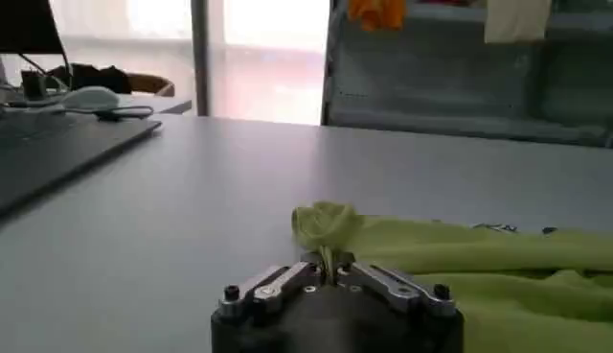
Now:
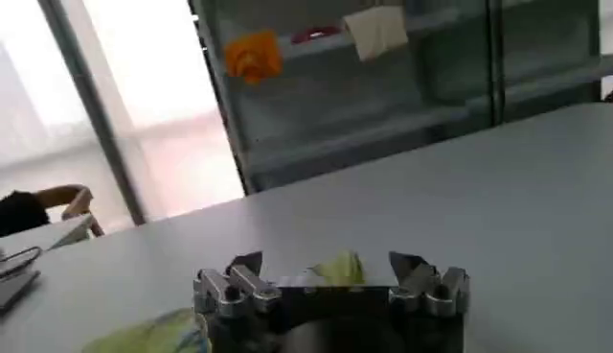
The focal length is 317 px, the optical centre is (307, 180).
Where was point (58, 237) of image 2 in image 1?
[167, 106]
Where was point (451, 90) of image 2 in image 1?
[558, 109]
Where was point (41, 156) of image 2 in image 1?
[141, 42]
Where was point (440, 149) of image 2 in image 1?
[559, 149]
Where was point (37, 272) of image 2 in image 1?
[159, 123]
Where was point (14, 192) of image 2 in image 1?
[112, 67]
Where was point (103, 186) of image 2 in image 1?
[184, 89]
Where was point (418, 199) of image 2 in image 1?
[542, 179]
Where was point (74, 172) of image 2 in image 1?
[163, 66]
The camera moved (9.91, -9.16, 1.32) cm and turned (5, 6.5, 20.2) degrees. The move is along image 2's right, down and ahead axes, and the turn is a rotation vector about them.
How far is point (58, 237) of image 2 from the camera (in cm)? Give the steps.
In image 1: (167, 106)
Lens distortion: small
Without the rotation = (167, 106) rotated by (-5, -6.5, -20.2) degrees = (110, 192)
Shift in x = 110 − 58 = 52 px
Pixels from centre = 110 − 307 = -197 px
Depth = (focal length × move right − pixels from centre × move ahead) / shift = (317 × 9.91 − (-197) × 1.32) / 52 = (3141.47 − (-260.04)) / 52 = 3401.51 / 52 = 65.4 cm
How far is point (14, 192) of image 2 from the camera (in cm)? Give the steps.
In image 1: (112, 67)
Lens distortion: small
Without the rotation = (112, 67) rotated by (-5, -6.5, -20.2) degrees = (38, 173)
Shift in x = 38 − 14 = 24 px
Pixels from centre = 38 − 307 = -269 px
Depth = (focal length × move right − pixels from centre × move ahead) / shift = (317 × 9.91 − (-269) × 1.32) / 24 = (3141.47 − (-355.08)) / 24 = 3496.55 / 24 = 145.7 cm
